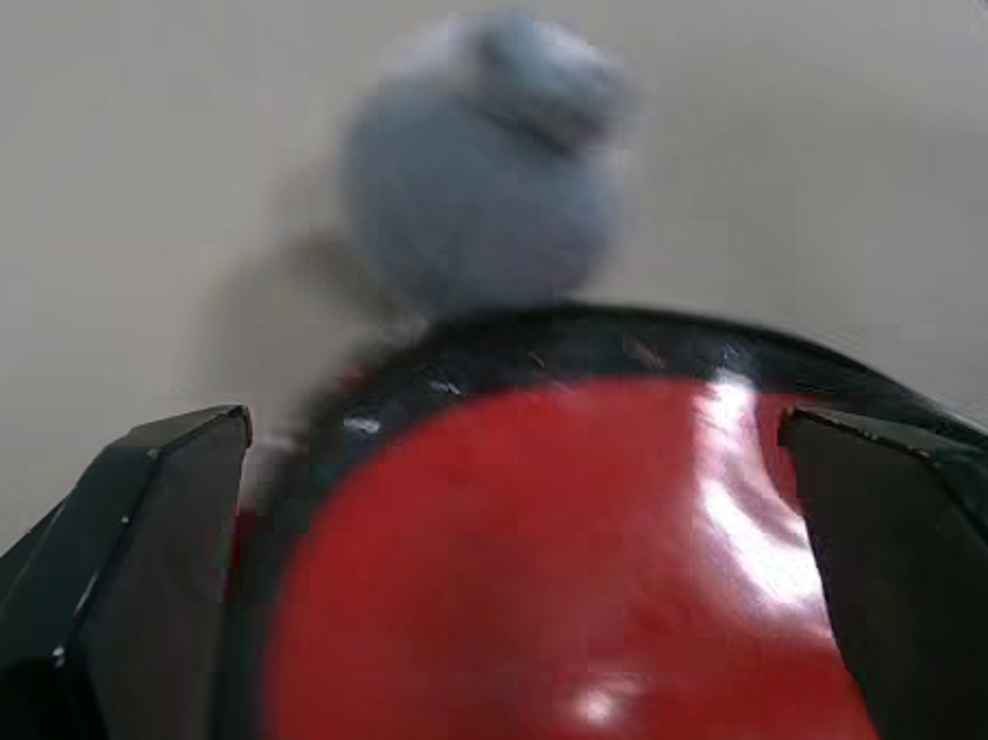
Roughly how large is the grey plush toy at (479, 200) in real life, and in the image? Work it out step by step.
Physical size ~ 7.1 cm
Opposite edges: (469, 313), (496, 16)
Size in pixels = sqrt((496 - 469)**2 + (313 - 16)**2) = 298 px
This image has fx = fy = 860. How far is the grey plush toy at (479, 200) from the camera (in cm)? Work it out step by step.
Distance = focal length * physical size / size in pixels = 860 * 7.1 / 298 = 20.5 cm
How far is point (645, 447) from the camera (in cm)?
19.8
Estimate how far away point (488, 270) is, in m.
0.209
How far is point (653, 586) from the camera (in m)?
0.173
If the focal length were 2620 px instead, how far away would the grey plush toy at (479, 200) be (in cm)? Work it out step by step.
Distance = focal length * physical size / size in pixels = 2620 * 7.1 / 298 = 62.4 cm
